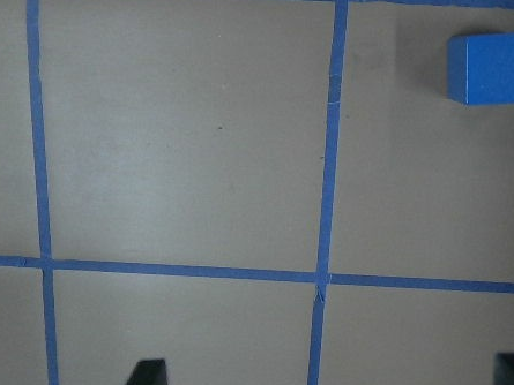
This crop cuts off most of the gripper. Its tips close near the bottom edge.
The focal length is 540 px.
For a straight-on approach to the blue block near (489,66), shift the end effector 5.0 in right and 4.4 in up.
Along the tool axis, the blue block near (489,66) sits beyond the tool tip by 9.1 in.
